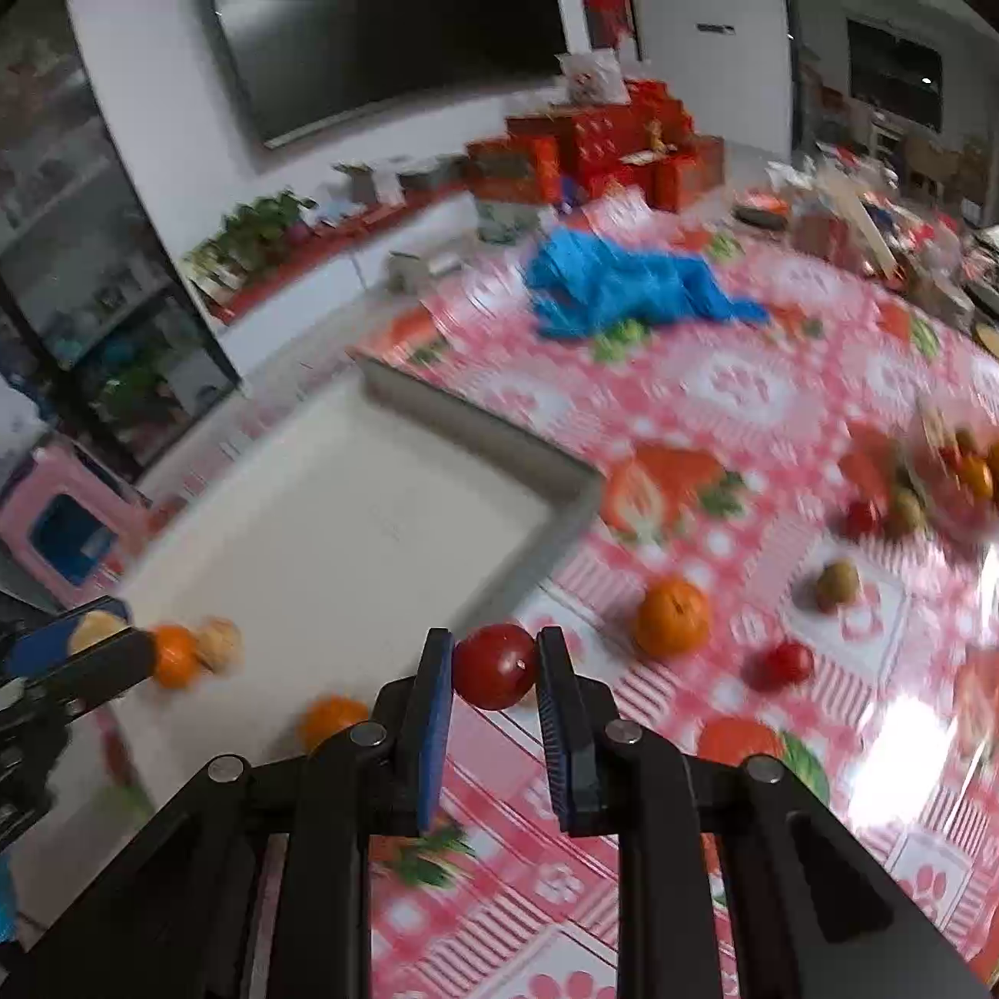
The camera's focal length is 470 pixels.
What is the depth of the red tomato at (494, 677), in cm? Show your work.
Real size: about 2.4 cm
Edges: (494, 624), (494, 711)
Size in pixels = 711 - 624 = 87 px
Distance from the camera = focal length * real size / size in pixels = 470 * 2.4 / 87 = 13.0 cm
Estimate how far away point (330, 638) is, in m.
0.239
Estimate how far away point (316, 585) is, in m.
0.260
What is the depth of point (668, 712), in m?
0.192
